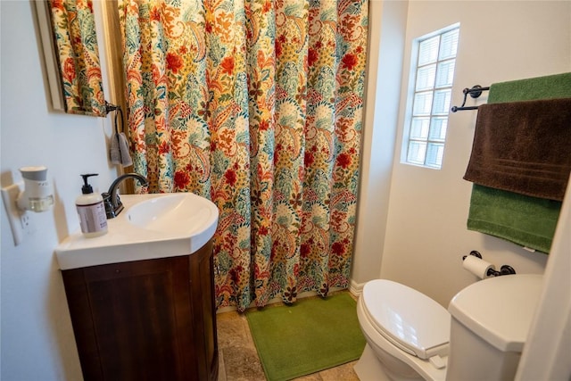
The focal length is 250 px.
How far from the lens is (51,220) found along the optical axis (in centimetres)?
74

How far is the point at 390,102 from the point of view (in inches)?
66.9

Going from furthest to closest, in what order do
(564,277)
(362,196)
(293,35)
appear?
1. (362,196)
2. (293,35)
3. (564,277)

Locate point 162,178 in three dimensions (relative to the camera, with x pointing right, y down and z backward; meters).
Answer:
(-0.69, -0.07, -1.40)

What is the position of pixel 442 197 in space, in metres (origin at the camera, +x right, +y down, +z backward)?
(0.92, 0.04, -1.45)

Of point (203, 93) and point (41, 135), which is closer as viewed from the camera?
point (41, 135)

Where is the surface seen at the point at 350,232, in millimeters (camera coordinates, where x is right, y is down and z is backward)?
(493, 320, -1896)

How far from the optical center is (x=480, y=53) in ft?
4.00

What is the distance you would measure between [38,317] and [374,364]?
4.57 ft

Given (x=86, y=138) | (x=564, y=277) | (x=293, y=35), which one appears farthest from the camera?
(x=293, y=35)

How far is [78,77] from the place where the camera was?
0.87 m

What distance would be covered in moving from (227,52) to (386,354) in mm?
1696

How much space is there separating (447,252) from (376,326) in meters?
0.69

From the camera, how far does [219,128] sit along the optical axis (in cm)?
149

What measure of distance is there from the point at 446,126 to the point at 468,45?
0.41m

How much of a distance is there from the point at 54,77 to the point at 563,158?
1.73m

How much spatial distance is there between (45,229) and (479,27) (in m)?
1.93

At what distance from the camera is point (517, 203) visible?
1056 millimetres

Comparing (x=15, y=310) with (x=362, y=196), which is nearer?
(x=15, y=310)

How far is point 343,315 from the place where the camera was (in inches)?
71.1

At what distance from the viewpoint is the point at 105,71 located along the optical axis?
123 centimetres

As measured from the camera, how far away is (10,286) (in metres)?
0.56

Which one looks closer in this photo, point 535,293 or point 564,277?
point 564,277
